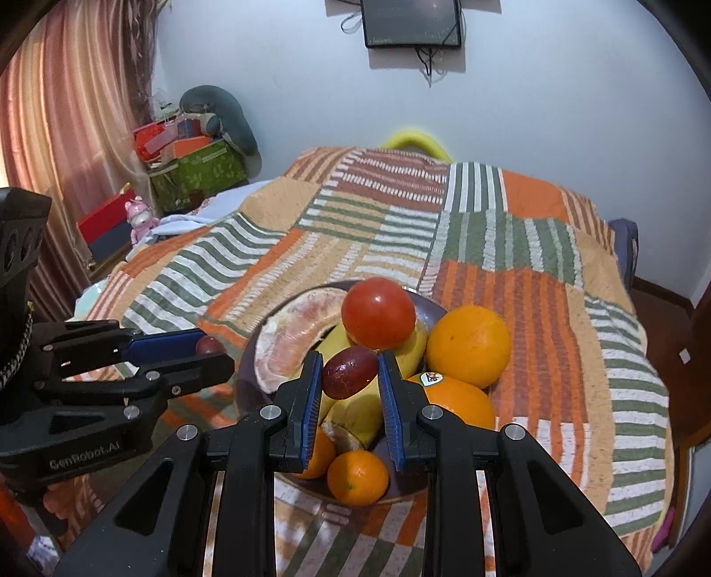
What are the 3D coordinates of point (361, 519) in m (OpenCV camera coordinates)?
(0.009, 0.141, 0.129)

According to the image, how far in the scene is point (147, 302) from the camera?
0.886 ft

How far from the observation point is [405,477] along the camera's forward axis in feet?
0.46

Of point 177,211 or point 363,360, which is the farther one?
point 177,211

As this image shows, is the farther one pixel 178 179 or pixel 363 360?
pixel 178 179

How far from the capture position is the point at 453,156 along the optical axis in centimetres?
104.5

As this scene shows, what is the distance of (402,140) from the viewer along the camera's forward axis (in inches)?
41.60

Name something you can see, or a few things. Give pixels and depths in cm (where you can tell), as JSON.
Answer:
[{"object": "dark round plate", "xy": [247, 360], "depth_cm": 20.1}, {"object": "grey cushion", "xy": [213, 119], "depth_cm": 112.6}, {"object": "red tomato", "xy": [378, 311], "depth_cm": 16.5}, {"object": "screen", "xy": [410, 22]}]

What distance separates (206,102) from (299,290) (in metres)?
1.47

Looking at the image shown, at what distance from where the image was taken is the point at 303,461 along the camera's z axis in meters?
0.07

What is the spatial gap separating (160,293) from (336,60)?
1238 mm

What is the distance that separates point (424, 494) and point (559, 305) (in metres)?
0.24

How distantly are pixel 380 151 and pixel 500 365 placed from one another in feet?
1.61

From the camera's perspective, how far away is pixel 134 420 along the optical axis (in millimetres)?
67

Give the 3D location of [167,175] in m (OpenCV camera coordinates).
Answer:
(-0.963, -0.637, 1.140)

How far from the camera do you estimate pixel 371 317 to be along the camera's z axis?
166mm

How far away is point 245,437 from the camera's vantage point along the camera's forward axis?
0.07m

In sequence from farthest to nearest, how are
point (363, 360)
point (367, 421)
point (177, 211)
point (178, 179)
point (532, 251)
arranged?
point (177, 211) > point (178, 179) > point (532, 251) > point (367, 421) > point (363, 360)
